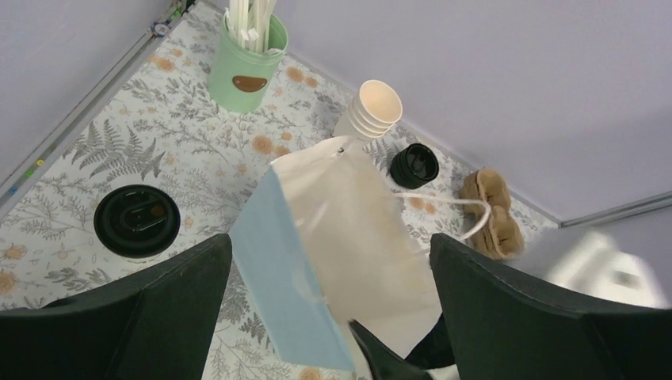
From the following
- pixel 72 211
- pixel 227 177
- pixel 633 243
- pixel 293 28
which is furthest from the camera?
pixel 633 243

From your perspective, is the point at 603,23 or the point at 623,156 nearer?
the point at 603,23

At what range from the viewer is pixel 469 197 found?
2.610 ft

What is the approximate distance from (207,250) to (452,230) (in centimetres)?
74.0

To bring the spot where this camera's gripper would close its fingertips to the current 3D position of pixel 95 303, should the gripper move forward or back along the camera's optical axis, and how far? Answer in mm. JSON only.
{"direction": "back", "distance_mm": 78}

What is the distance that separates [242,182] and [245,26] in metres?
0.256

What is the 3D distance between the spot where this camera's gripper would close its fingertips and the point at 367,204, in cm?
27.1

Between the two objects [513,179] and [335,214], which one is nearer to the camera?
[335,214]

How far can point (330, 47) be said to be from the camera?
73.4 centimetres

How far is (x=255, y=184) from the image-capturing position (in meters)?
0.608

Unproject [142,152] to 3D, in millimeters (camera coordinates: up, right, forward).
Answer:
(66, -310, 536)

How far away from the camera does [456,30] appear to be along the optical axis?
2.078 ft

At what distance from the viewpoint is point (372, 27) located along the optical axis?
2.202 feet

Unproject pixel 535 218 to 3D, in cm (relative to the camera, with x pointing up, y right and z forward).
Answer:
(-7.2, 56.2, 96.2)

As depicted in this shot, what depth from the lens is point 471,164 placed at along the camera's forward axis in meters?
0.917

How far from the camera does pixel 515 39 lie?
2.039 ft

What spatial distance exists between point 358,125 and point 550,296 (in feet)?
1.801

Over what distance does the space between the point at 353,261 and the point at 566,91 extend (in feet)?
1.870

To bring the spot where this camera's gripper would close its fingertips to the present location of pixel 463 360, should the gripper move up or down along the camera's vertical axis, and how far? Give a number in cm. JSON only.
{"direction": "down", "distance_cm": 3.7}

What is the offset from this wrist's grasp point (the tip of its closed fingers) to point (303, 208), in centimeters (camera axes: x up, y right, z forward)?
(-0.3, -4.9, 35.5)

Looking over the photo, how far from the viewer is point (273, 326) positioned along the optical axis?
479 millimetres

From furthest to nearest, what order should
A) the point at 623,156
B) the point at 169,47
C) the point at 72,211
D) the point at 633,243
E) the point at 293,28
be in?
the point at 633,243
the point at 623,156
the point at 293,28
the point at 169,47
the point at 72,211

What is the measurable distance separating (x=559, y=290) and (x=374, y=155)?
0.690 m

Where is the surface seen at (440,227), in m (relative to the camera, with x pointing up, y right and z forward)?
(-0.077, 0.234, 0.776)

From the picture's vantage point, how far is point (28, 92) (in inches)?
17.11

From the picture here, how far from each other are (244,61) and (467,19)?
0.404 m

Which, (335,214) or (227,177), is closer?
(335,214)
